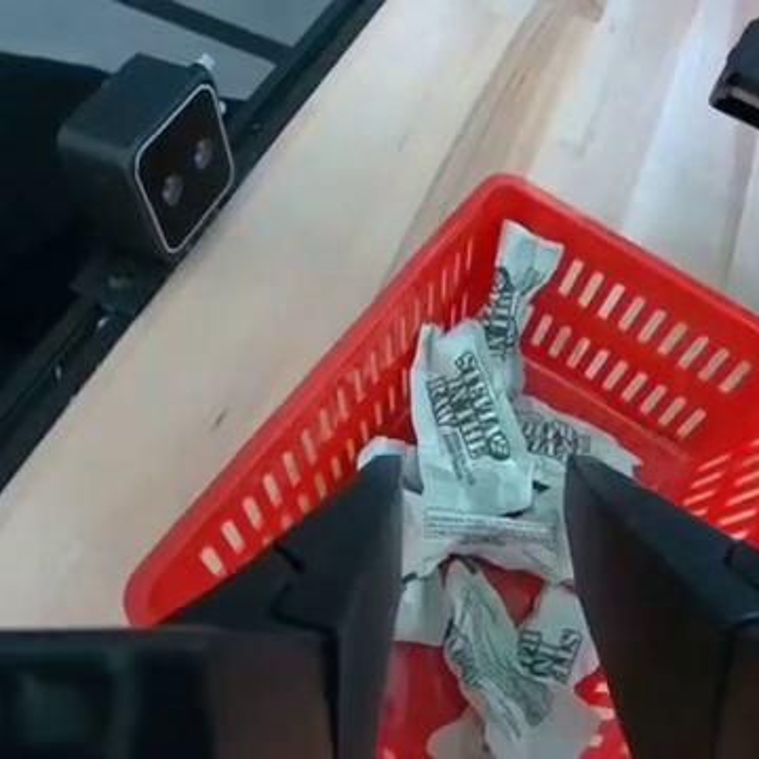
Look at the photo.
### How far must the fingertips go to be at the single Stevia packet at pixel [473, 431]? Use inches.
3.4

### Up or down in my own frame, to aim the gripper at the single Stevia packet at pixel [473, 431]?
down

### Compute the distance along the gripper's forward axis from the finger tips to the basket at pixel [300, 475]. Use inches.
2.2

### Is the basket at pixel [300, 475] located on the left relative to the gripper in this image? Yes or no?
Yes.

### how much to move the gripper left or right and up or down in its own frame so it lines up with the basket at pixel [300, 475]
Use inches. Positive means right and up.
(-1.7, -1.1)

